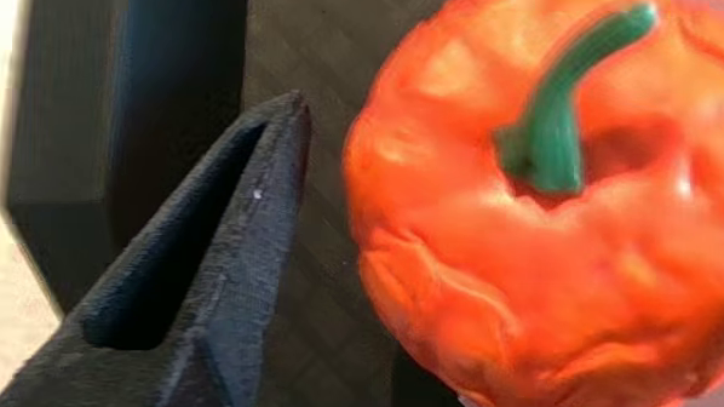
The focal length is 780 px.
Question: need distance the surface at column 96, row 376 to the surface at column 562, row 181
I need it in inches. No need to be exact. Write numbers in words.
Answer: Three inches

Question: How far off is the surface at column 562, row 181 from whoever took this picture? I need it in inches. No need to be exact. Write numbers in words.
Answer: Five inches

Question: By how much does the camera's distance to the surface at column 316, row 338 exceed its distance to the surface at column 624, row 305? I need it in inches. No need to be exact. Write numbers in words.
Answer: Three inches

Question: What's the camera depth reading for the surface at column 96, row 376? I need it in inches. No need to be exact. Write numbers in words.
Answer: Three inches

Question: how about the surface at column 603, row 248, is it farther than 2 inches from the camera
Answer: Yes

Question: Camera distance of the surface at column 510, row 76? I need it in inches. No need to be exact. Write numbers in words.
Answer: Five inches

